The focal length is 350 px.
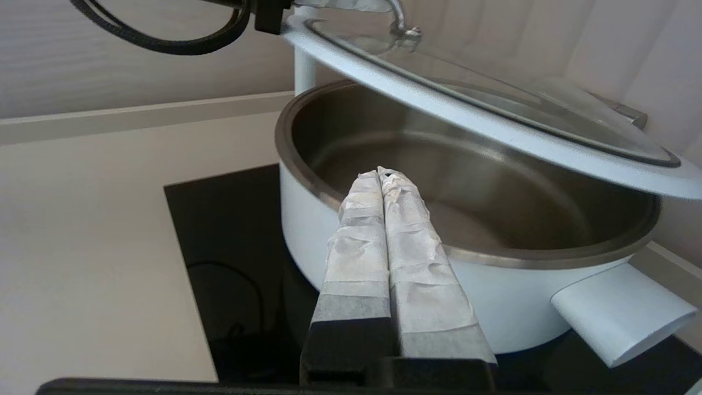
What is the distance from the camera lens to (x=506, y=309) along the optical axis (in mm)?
228

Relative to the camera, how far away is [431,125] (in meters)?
0.470

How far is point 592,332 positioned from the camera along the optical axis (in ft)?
0.663

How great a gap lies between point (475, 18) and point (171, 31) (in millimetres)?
461

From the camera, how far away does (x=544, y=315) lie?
23.6cm

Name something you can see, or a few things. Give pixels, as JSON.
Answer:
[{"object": "round lid", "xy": [493, 118]}, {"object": "round white pot", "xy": [471, 297]}]

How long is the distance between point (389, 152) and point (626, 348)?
1.072ft

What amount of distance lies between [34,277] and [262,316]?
19.2 centimetres

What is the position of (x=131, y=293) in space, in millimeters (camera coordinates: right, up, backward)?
(-178, -77, -280)

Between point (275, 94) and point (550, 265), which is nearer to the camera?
point (550, 265)

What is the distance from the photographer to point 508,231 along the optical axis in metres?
0.392

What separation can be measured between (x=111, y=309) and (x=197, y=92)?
16.34 inches

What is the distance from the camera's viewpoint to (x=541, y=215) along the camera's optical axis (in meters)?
0.381

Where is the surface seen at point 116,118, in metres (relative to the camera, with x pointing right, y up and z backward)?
(-0.336, 0.113, -0.494)

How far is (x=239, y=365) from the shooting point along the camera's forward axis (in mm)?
243

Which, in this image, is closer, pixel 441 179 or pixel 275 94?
pixel 441 179

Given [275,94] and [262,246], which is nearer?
[262,246]

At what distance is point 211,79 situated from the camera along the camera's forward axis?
0.580m
